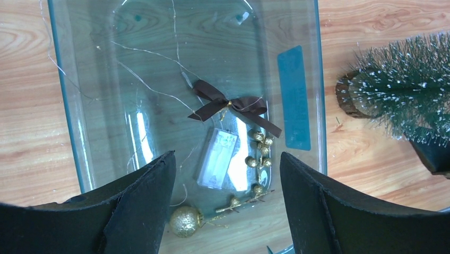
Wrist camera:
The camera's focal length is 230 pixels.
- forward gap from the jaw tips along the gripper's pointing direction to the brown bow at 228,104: 0.133 meters
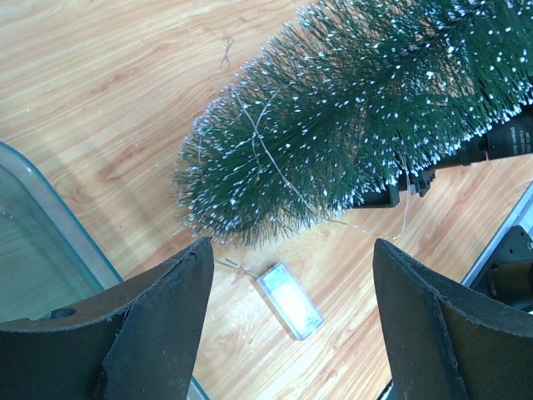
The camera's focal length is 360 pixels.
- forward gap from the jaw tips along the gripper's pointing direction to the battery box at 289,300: 0.074 meters
